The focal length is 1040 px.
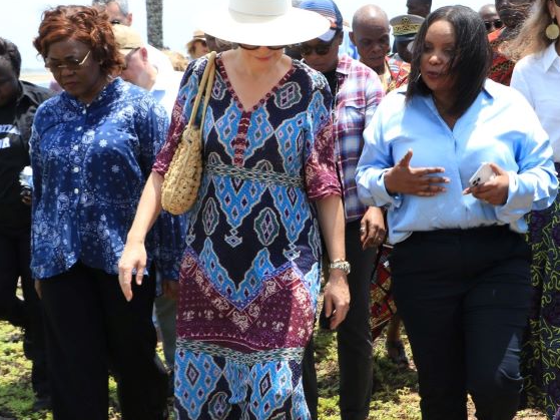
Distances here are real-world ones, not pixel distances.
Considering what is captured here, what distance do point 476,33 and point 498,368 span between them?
54.5 inches

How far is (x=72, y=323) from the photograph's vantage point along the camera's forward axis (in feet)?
17.0

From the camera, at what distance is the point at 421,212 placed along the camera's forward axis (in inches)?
168

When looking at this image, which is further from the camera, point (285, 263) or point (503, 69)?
point (503, 69)

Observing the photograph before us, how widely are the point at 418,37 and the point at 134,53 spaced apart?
3.10m

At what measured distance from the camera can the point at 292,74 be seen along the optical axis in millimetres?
4581

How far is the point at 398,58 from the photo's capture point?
7.94 meters

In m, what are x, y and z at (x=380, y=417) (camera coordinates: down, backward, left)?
(1.24, -6.19, -0.60)

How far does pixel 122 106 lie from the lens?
208 inches

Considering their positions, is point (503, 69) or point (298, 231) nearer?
point (298, 231)

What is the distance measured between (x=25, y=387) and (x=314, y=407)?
3.36 metres

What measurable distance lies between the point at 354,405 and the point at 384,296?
3.41 feet

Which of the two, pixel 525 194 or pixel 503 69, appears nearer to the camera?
pixel 525 194

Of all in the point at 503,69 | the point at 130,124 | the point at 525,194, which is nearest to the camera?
the point at 525,194

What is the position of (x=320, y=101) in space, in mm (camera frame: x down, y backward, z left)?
(-478, -4595, -177)

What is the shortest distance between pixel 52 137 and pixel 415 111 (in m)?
1.89

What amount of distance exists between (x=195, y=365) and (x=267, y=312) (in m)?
0.43

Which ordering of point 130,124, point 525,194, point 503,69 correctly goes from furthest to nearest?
point 503,69, point 130,124, point 525,194

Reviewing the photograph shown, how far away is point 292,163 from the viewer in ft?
14.8

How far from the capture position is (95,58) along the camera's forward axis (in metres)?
5.26

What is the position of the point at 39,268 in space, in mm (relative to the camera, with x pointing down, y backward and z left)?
(286, -5148, 1180)

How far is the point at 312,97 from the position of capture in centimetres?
456

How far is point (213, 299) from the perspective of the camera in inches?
179
